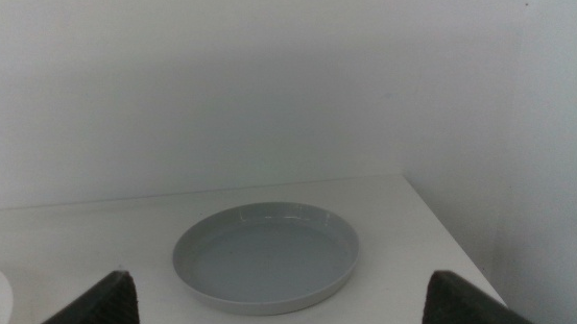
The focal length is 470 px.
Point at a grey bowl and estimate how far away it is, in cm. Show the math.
Pixel: (266, 257)
Endpoints: (173, 258), (356, 258)
Size in the image = 356 - 173 = 183 px
Real size ≈ 18.0 cm
Depth = focal length * real size / size in the image = 470 * 18.0 / 183 = 46.2 cm
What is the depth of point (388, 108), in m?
0.63
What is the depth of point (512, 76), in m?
0.62
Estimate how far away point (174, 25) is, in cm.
57.4
